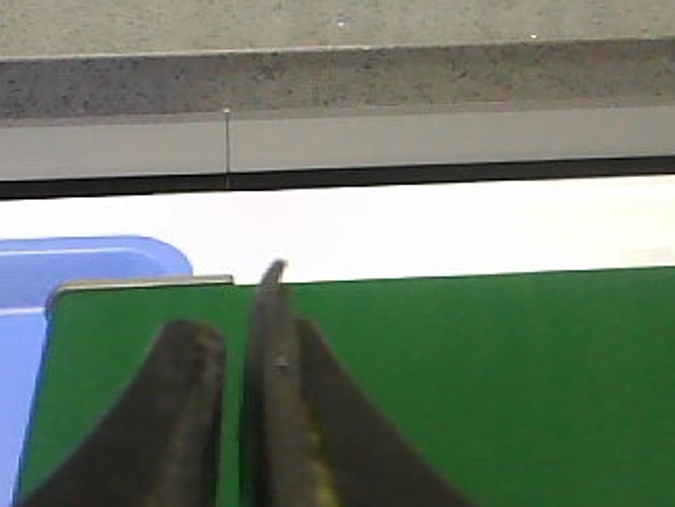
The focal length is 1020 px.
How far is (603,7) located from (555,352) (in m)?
0.305

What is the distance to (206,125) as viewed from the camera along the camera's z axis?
1.995ft

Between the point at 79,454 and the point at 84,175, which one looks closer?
the point at 79,454

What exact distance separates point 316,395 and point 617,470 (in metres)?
0.290

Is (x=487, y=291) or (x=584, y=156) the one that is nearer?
(x=487, y=291)

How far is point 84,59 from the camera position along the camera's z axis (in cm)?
56.4

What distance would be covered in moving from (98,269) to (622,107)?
32.7 cm

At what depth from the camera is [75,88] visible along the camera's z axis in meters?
0.576

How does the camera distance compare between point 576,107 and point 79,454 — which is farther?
point 576,107

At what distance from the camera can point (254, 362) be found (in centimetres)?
11.1

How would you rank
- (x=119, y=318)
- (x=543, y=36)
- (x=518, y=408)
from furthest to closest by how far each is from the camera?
(x=543, y=36)
(x=119, y=318)
(x=518, y=408)

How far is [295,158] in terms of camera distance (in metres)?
0.628

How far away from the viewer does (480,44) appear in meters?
0.592

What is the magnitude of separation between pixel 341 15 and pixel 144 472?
0.563 metres

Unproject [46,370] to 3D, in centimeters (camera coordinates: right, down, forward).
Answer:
(-11.4, 4.6, 39.7)

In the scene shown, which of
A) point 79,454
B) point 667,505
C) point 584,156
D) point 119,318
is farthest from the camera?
point 584,156

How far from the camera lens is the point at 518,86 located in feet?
1.999

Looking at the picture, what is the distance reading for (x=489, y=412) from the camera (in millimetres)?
385

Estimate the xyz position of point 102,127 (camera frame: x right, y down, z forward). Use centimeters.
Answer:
(-14.1, -7.5, 59.9)

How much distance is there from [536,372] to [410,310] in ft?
0.186

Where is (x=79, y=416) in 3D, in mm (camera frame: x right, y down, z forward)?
(-95, 60, 377)

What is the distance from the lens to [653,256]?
0.585 m

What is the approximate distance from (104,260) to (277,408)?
1.434 ft
